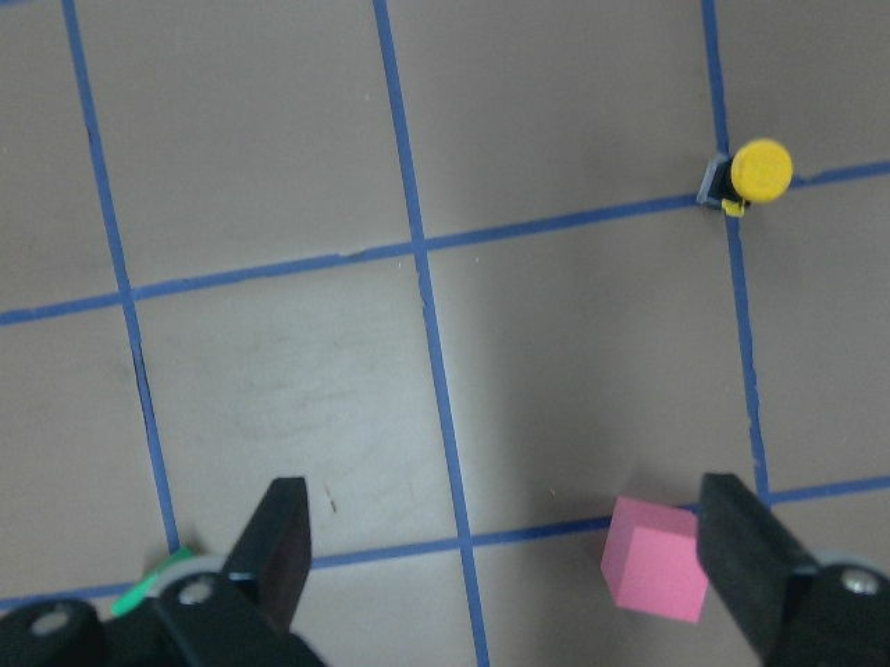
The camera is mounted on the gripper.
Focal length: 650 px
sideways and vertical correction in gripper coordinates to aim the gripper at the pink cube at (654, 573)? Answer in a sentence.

Move 5 in to the right and 7 in down.

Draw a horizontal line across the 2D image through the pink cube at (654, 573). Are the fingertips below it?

No.

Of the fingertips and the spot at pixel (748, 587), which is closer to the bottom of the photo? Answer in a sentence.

The spot at pixel (748, 587) is closer to the bottom edge than the fingertips.

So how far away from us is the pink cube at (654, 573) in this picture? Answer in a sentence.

I'd estimate 18 in.

